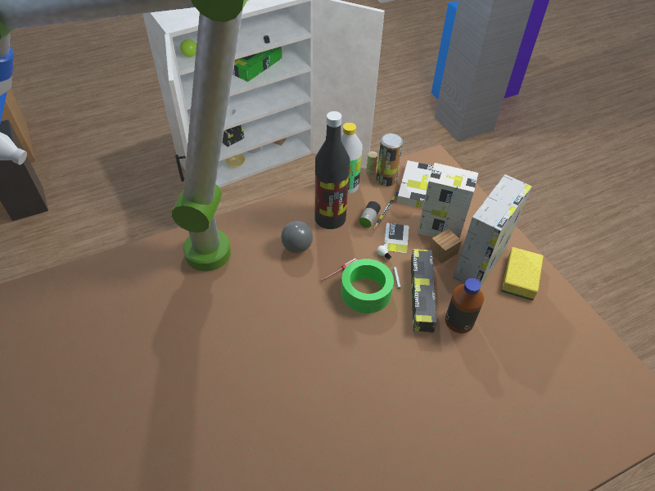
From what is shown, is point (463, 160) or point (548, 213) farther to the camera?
point (463, 160)

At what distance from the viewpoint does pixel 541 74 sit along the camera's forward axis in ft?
9.882

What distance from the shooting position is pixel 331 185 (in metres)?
1.228

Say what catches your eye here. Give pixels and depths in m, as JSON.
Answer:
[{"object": "bottle", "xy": [332, 177], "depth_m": 1.209}]

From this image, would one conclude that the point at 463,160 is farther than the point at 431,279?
Yes

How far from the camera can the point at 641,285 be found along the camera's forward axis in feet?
6.944

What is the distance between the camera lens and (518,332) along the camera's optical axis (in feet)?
3.821

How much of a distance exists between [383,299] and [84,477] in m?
0.637

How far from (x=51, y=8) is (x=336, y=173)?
59.7 centimetres

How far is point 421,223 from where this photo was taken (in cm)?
130.7

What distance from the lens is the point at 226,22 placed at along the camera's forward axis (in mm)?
804

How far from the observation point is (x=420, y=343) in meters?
1.143

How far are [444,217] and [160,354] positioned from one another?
67.7 centimetres

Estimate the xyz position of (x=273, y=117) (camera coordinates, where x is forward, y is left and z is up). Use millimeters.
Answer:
(2468, 236, 563)

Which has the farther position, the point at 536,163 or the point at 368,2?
the point at 368,2

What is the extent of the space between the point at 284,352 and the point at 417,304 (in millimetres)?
287

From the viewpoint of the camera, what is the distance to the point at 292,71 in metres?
2.196

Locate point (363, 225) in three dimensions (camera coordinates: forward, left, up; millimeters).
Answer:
(1339, -87, 48)
